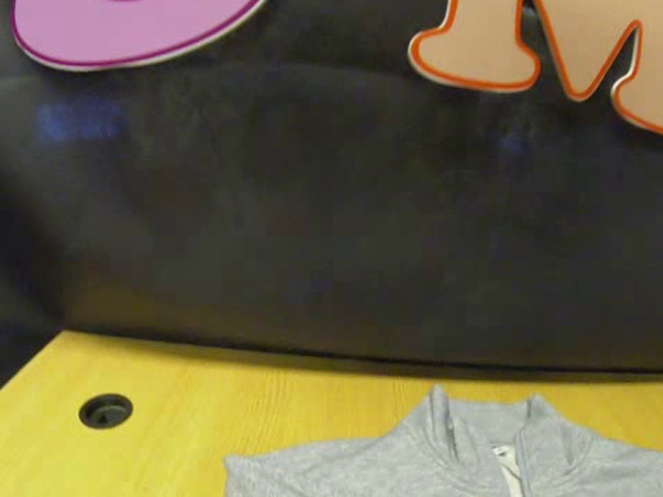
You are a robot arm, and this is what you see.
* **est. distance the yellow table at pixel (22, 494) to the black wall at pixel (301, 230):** 346 millimetres.
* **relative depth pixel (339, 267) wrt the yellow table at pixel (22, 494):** 169 millimetres.
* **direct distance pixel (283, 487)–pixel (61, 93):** 426 millimetres.
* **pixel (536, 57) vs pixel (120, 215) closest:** Pixel (536, 57).
